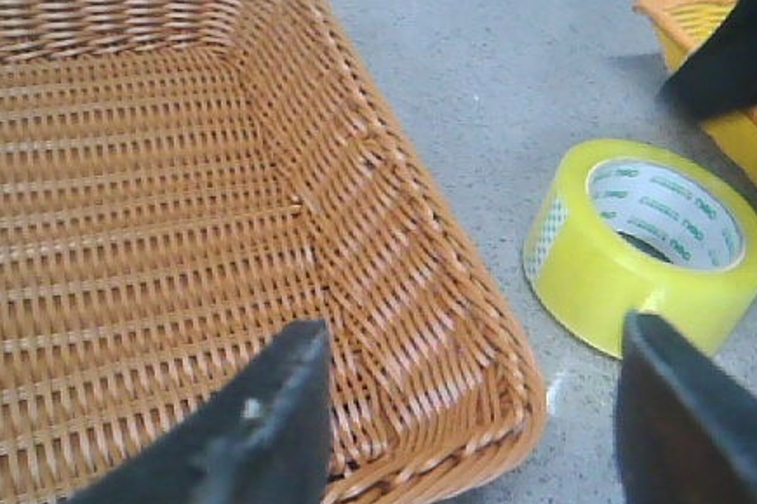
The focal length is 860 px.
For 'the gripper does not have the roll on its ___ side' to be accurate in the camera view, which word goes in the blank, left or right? left
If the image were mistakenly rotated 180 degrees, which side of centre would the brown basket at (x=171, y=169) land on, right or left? right
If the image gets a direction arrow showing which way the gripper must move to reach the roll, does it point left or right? right
